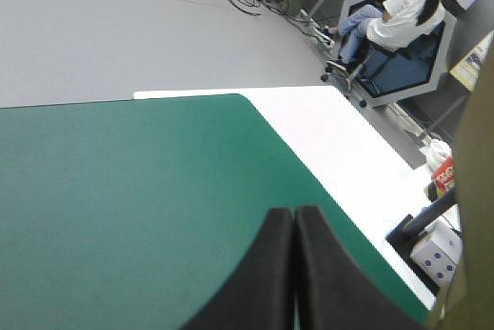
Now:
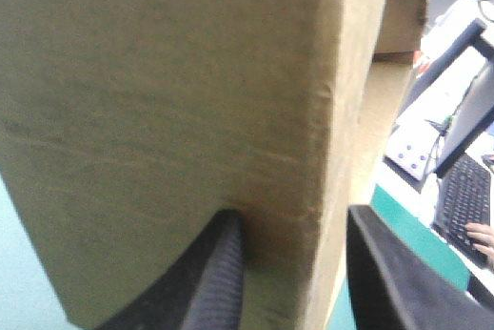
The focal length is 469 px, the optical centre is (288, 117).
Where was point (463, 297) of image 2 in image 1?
on the gripper
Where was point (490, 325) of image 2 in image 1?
on the gripper
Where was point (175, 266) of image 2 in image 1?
on the gripper
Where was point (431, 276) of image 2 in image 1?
on the gripper
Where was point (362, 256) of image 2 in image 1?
on the gripper
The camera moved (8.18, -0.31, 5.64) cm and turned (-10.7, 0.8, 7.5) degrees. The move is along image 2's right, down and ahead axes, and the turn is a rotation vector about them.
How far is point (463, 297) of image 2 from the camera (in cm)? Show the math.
In image 1: it moves with the camera, so can't triangulate
Depth ≈ 7.6 cm
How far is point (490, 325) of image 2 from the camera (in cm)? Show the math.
In image 1: it moves with the camera, so can't triangulate
Depth ≈ 6.7 cm
